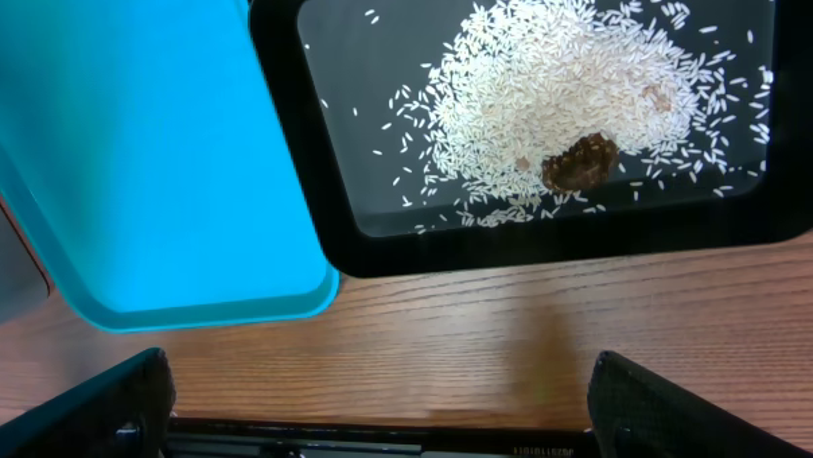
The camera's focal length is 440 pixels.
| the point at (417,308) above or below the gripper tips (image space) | above |
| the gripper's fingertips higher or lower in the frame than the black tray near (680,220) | lower |
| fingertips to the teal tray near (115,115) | 33.7cm |
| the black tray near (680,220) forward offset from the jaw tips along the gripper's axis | 16.0cm |
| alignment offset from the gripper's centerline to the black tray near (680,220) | right: 17.7cm; down: 3.8cm |
